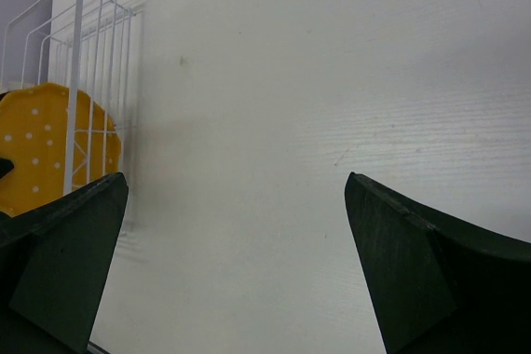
- the yellow plate near (27, 149) separation from fingertips: 421 mm
